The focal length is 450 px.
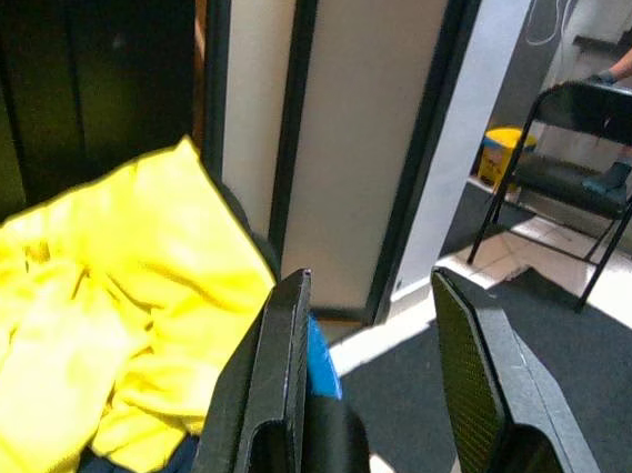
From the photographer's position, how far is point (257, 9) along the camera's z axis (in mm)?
758

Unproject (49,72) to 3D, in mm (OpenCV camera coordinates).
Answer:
(-182, -112, 304)

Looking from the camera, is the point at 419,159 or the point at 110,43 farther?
the point at 419,159

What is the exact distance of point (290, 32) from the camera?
0.821 m

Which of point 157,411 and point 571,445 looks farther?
point 157,411

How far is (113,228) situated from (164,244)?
0.147 feet

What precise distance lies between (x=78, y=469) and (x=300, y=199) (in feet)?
2.761

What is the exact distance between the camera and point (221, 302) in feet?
0.822

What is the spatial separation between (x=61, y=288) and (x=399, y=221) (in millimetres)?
915

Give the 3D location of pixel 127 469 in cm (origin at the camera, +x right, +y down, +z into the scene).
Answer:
(-8.2, 10.1, 19.8)

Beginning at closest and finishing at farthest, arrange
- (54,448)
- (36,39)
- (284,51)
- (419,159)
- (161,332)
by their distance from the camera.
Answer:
(54,448)
(161,332)
(36,39)
(284,51)
(419,159)

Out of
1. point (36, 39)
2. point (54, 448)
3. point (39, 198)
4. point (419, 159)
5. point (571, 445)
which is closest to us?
point (571, 445)

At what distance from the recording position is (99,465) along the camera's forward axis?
0.196 m

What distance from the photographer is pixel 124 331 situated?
0.794 feet

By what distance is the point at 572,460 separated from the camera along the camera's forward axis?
6.2 centimetres

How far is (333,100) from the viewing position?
90.6 centimetres

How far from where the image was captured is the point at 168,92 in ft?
1.187

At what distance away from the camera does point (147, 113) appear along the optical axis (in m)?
0.360

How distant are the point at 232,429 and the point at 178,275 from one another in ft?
0.662

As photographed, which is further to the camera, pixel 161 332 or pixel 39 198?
pixel 39 198

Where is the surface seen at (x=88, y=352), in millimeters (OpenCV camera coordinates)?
(-114, 58, 227)

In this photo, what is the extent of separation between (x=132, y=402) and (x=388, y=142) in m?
0.868
